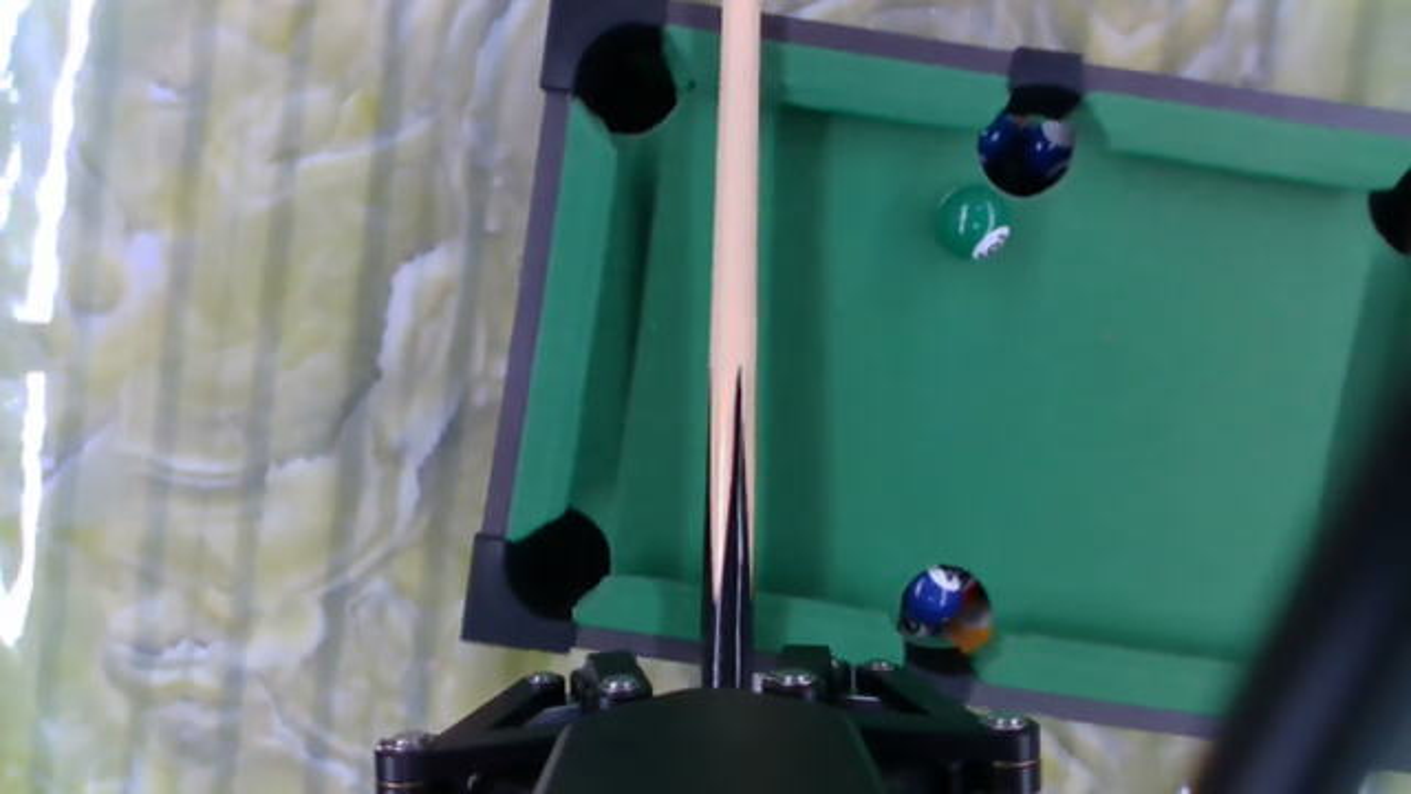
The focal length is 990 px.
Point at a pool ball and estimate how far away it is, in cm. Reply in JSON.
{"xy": [933, 592], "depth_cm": 37.8}
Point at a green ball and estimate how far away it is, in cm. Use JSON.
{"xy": [973, 212], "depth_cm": 34.6}
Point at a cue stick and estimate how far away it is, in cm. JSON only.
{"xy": [728, 631], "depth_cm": 34.4}
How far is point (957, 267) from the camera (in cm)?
36.8
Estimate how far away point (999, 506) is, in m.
0.37
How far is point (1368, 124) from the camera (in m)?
0.35
